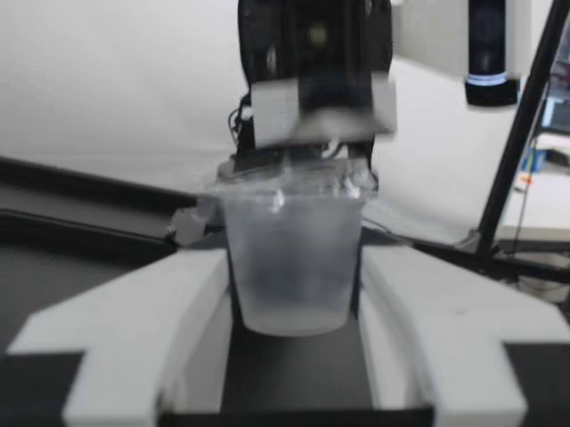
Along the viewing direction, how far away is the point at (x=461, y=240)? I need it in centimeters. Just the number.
81.0
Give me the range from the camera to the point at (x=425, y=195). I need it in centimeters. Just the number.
85.1
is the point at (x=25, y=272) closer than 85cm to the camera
Yes.
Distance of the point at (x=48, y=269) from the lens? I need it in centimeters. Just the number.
49.6
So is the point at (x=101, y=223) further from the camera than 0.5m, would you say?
Yes.
